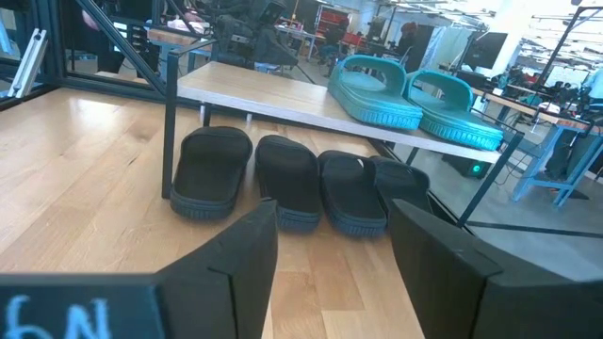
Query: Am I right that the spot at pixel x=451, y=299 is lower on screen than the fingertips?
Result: Yes.
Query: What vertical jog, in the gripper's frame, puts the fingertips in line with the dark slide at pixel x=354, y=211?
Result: Go 142 mm down.
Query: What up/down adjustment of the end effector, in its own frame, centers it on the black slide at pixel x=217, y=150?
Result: Shift 79 mm down.
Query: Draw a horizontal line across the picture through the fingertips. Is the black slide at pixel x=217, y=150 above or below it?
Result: The black slide at pixel x=217, y=150 appears above the fingertips in the picture.
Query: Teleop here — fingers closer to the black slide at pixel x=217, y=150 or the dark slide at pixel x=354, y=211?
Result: Pretty sure it's the dark slide.
